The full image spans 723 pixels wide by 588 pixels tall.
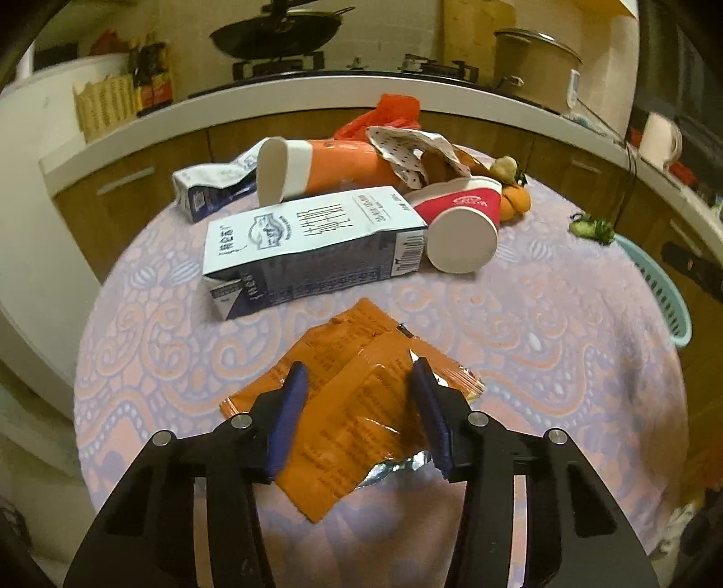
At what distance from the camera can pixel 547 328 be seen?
160 millimetres

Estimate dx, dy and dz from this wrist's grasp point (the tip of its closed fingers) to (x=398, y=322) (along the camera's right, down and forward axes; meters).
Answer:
(0.022, -0.022, 0.029)

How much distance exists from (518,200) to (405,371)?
211mm

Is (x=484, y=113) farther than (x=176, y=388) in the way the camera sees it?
Yes

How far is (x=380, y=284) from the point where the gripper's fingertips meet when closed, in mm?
67

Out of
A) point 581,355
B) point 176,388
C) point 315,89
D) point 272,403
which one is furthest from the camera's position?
point 315,89

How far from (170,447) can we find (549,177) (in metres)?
0.73

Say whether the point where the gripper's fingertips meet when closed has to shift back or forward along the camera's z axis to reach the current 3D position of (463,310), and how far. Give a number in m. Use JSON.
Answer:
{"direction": "forward", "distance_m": 0.037}

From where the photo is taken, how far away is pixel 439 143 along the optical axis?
0.596ft

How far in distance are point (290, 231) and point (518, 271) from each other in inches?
6.78

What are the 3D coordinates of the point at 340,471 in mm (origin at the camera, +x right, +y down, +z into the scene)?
(-9, 72, 101)

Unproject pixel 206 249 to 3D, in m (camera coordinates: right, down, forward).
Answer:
(-0.088, -0.029, 0.139)

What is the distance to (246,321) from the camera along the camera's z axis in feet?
0.51

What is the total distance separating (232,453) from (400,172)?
0.669 ft

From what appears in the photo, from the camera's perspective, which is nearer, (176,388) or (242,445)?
(242,445)

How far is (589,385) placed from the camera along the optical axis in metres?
0.13

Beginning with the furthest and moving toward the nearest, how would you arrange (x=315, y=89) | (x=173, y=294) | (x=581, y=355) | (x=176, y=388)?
(x=315, y=89), (x=173, y=294), (x=581, y=355), (x=176, y=388)

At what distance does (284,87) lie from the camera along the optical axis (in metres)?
0.29

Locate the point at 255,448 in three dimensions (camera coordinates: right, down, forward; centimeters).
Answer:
(-3.0, 4.3, 6.8)

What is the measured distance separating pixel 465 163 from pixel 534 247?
3.96 inches

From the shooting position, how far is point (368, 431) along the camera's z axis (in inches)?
4.30

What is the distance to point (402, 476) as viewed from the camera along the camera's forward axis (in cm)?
10.5

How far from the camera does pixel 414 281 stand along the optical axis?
0.18 meters

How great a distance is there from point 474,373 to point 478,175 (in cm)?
17.3

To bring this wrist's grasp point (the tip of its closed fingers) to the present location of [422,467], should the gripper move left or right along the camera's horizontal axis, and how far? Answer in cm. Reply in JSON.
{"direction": "right", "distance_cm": 2.8}

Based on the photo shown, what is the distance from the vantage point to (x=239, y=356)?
0.460 ft

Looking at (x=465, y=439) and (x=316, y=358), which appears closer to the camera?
(x=465, y=439)
